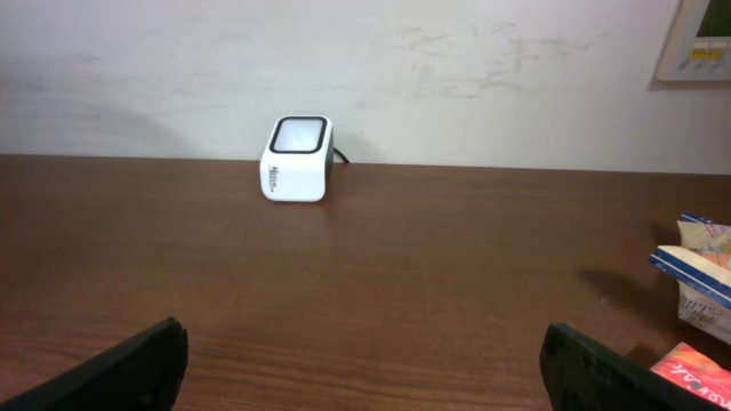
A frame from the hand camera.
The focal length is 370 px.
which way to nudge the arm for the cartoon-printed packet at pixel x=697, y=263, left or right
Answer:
right
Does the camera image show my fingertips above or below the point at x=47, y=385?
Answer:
above
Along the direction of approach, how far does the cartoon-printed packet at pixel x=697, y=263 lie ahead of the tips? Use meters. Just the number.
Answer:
0.161
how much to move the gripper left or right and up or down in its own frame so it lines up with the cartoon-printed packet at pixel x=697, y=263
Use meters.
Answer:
right: 0.249 and down: 0.082
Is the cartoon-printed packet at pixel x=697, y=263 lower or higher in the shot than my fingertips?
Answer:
higher
